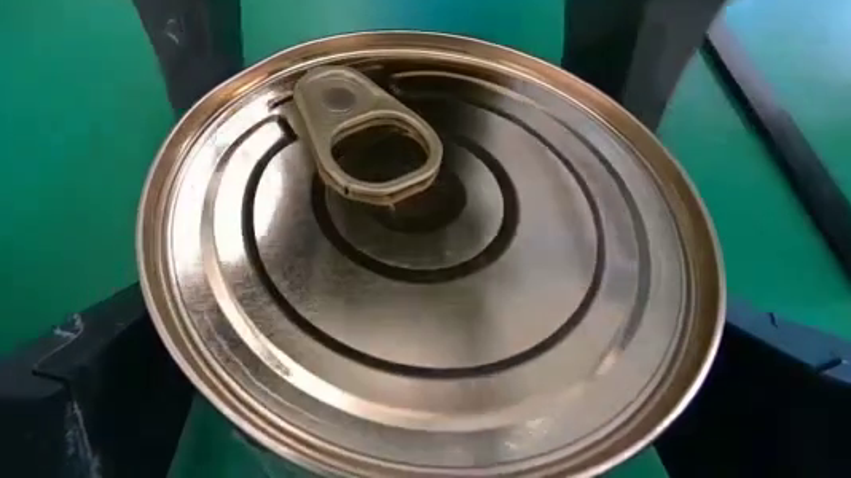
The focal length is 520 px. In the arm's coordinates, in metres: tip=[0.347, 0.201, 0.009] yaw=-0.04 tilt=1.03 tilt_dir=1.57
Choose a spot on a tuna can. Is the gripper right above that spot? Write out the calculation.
Tuna can: at (427, 252)
Where the gripper would land: (418, 280)
Offset right in the image ≈ 0.000 m
Offset up in the image ≈ -0.011 m (as if seen from straight overhead; perspective puts the point's pixel above the landing spot)
Image right, in the arm's axes = (cos(yaw), sin(yaw)) = (cos(-0.04), sin(-0.04)) = (0.999, -0.040)
Image up, in the arm's axes = (-sin(yaw), cos(yaw)) = (0.040, 0.999)
Move = offset right × image right + offset up × image up = 0.000 × (0.999, -0.040) + (-0.011) × (0.040, 0.999) = (0.000, -0.011) m
Target = tip + move = (0.347, 0.201) + (0.000, -0.011) = (0.347, 0.190) m
Distance to move = √(0.000² + (-0.011)²) = 0.011 m
Lined up (within 0.02 m)? 0.011 < 0.02, so yes
